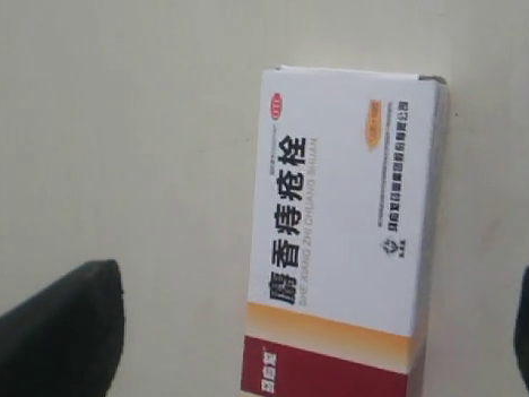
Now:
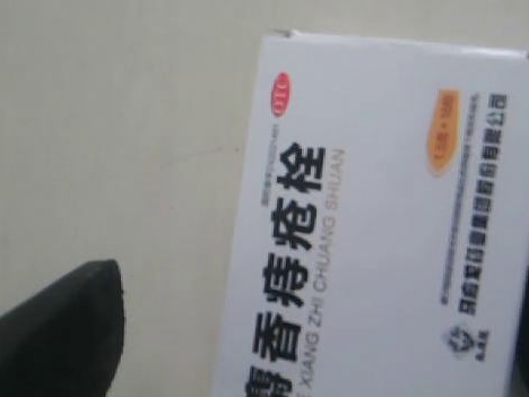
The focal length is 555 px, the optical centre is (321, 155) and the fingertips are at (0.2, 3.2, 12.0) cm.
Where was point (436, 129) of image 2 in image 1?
[369, 124]
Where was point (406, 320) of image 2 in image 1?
[359, 237]
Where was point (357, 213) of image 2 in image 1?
[327, 176]
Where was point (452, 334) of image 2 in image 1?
[385, 243]
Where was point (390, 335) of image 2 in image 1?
[350, 246]
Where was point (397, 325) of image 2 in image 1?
[354, 240]
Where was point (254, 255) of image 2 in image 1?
[268, 205]
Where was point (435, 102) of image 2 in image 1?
[368, 107]
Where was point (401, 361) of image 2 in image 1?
[358, 261]
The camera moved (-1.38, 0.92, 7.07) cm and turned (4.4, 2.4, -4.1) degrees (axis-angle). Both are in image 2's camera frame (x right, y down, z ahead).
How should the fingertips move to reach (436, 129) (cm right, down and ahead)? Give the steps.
Match in image 1: (369, 124)
Lens distortion: small
Without the rotation = (369, 124) rotated by (-4.4, -2.4, 4.1) degrees = (346, 169)
Shift in x = 346 − 436 = -90 px
Pixels from centre = 346 − 321 = 25 px
Depth = (focal length × move right − pixels from centre × move ahead) / shift = (555 × (-1.38) − 25 × 7.07) / (-90) = (-765.9 − 176.75) / (-90) = -942.65 / (-90) = 10.5 cm
Right of the camera = (x − centre x) × depth / focal length = (436 − 321) × 10.5 / 555 = 2.2 cm
Down from the camera = (y − centre y) × depth / focal length = (129 − 155) × 10.5 / 555 = -0.5 cm
Offset = (right, down, depth) − fingertips = (2.2, -0.5, 10.5) − (0.2, 3.2, 12.0) = (2.0, -3.7, -1.5) cm
Would closing now pinch that exact spot? no
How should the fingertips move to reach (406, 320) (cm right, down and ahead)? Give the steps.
Match in image 1: (359, 237)
Lens distortion: small
Without the rotation = (359, 237) rotated by (-4.4, -2.4, 4.1) degrees = (329, 283)
Shift in x = 329 − 406 = -77 px
Pixels from centre = 329 − 321 = 8 px
Depth = (focal length × move right − pixels from centre × move ahead) / shift = (555 × (-1.38) − 8 × 7.07) / (-77) = (-765.9 − 56.56) / (-77) = -822.46 / (-77) = 10.7 cm
Right of the camera = (x − centre x) × depth / focal length = (406 − 321) × 10.7 / 555 = 1.6 cm
Down from the camera = (y − centre y) × depth / focal length = (320 − 155) × 10.7 / 555 = 3.2 cm
Offset = (right, down, depth) − fingertips = (1.6, 3.2, 10.7) − (0.2, 3.2, 12.0) = (1.4, 0.0, -1.3) cm
Would closing now pinch that exact spot? yes
